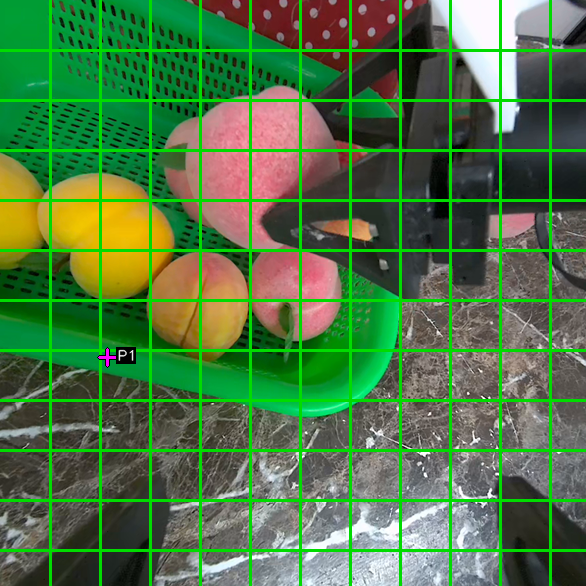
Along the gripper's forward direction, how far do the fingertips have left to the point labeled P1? 0.087 m.
